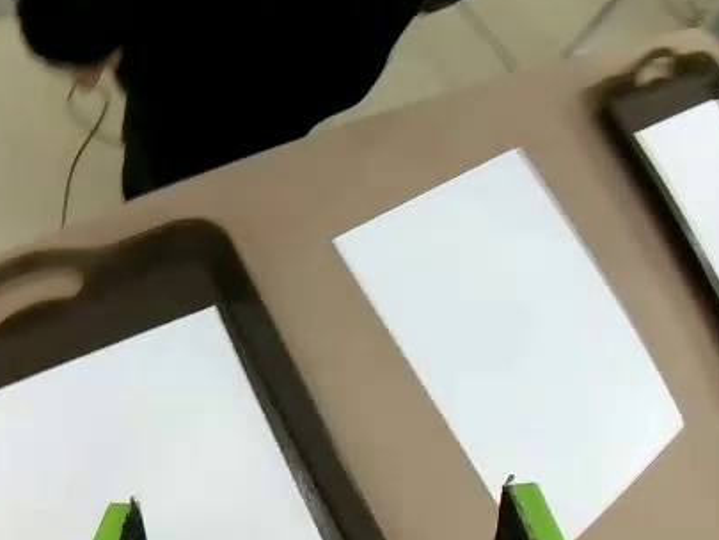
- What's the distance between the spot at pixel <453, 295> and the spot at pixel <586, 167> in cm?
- 21.7 centimetres
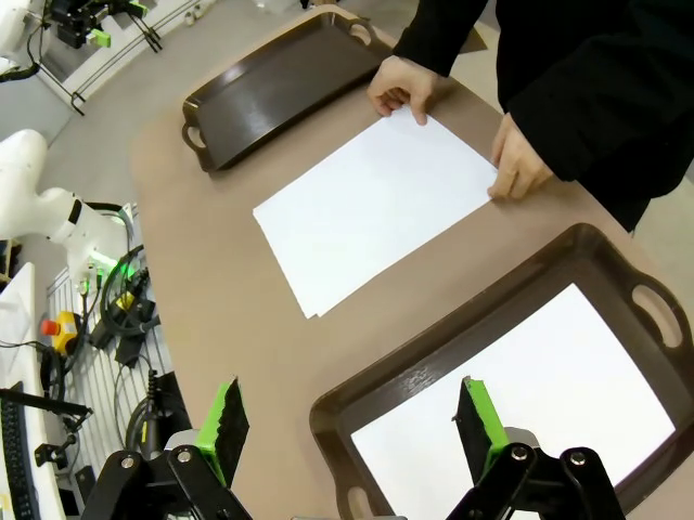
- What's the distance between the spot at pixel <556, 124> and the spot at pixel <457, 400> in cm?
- 31.1 centimetres
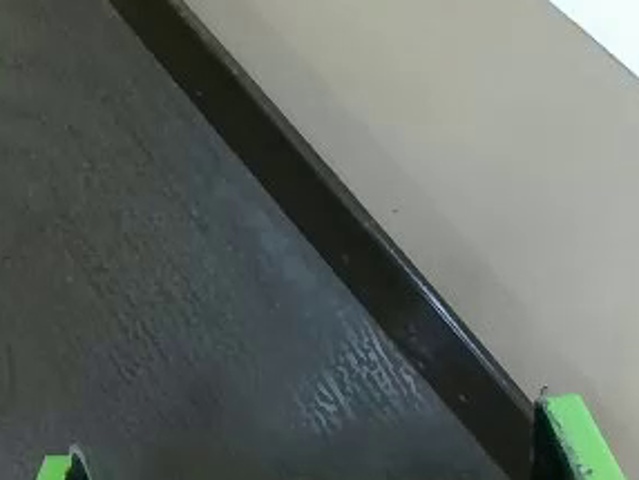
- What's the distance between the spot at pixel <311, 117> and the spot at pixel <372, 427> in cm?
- 9.8 centimetres
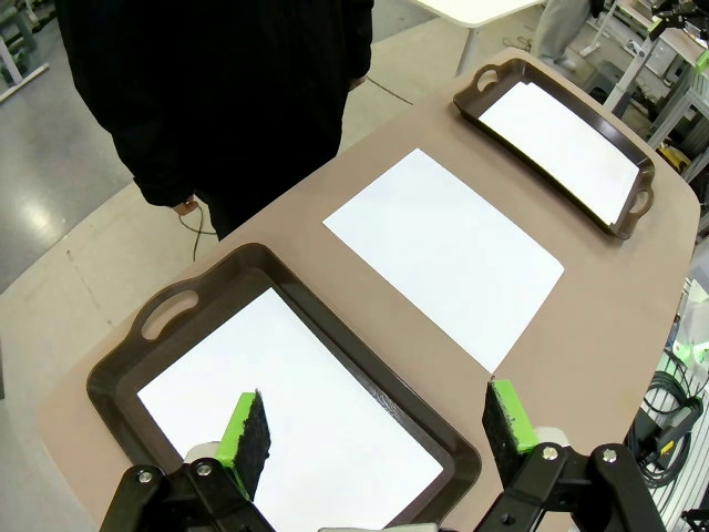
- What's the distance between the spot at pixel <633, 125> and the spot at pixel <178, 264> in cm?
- 277.7 centimetres
